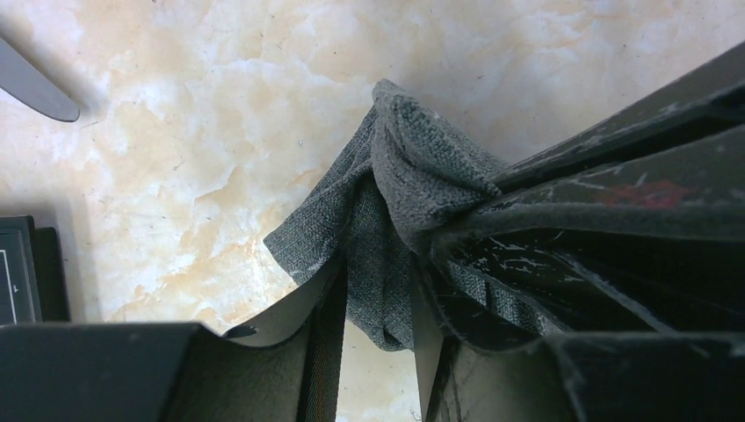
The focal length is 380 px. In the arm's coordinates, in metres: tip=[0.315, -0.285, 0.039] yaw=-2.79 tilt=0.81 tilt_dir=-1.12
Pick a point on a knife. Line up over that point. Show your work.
Knife: at (24, 83)
Where the gripper would land: (378, 260)
Error right in the picture ~ -0.164 m
Error up in the picture ~ 0.076 m
Picture right, in the arm's axes = (cos(yaw), sin(yaw)) = (cos(-2.79), sin(-2.79)) = (-0.939, -0.344)
Picture up, in the arm's axes = (-sin(yaw), cos(yaw)) = (0.344, -0.939)
Move = error right * picture right + error up * picture up = -0.164 * (-0.939, -0.344) + 0.076 * (0.344, -0.939) = (0.180, -0.015) m
Target = tip + move = (0.315, -0.285) + (0.180, -0.015) = (0.495, -0.300) m
Distance to move = sqrt(0.180**2 + (-0.015)**2) = 0.181 m
Lined up before moving (within 0.02 m)? 0.181 >= 0.02, so no
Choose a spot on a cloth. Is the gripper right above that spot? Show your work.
Cloth: at (409, 175)
Where the gripper would land: (378, 260)
Error right in the picture ~ 0.014 m
Error up in the picture ~ 0.031 m
Picture right, in the arm's axes = (cos(yaw), sin(yaw)) = (cos(-2.79), sin(-2.79)) = (-0.939, -0.344)
Picture up, in the arm's axes = (-sin(yaw), cos(yaw)) = (0.344, -0.939)
Move = error right * picture right + error up * picture up = 0.014 * (-0.939, -0.344) + 0.031 * (0.344, -0.939) = (-0.002, -0.034) m
Target = tip + move = (0.315, -0.285) + (-0.002, -0.034) = (0.313, -0.319) m
Distance to move = sqrt((-0.002)**2 + (-0.034)**2) = 0.034 m
Lined up (within 0.02 m)? 0.034 >= 0.02, so no
